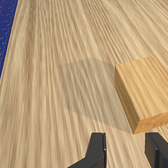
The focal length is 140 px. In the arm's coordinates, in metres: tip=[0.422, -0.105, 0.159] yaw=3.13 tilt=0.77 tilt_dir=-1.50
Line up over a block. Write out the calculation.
Block: at (148, 94)
Spot straight below the gripper: (119, 161)
Offset right in the picture ≈ 0.033 m
Offset up in the picture ≈ 0.054 m
Picture right, in the arm's axes = (cos(yaw), sin(yaw)) = (cos(3.13), sin(3.13)) = (-1.000, 0.012)
Picture up, in the arm's axes = (-sin(yaw), cos(yaw)) = (-0.012, -1.000)
Move = offset right * picture right + offset up * picture up = 0.033 * (-1.000, 0.012) + 0.054 * (-0.012, -1.000) = (-0.034, -0.054) m
Goal = tip + move = (0.422, -0.105) + (-0.034, -0.054) = (0.388, -0.159) m
Length of the move = sqrt((-0.034)^2 + (-0.054)^2) = 0.064 m
Lined up before moving (within 0.02 m)? 0.064 >= 0.02, so no
